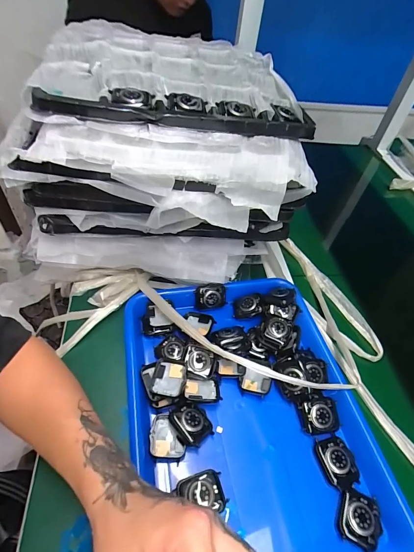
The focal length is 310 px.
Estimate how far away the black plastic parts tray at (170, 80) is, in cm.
43.1
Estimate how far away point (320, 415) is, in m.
0.35
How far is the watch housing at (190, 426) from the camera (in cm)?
33.1
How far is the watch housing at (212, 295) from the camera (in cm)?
44.5
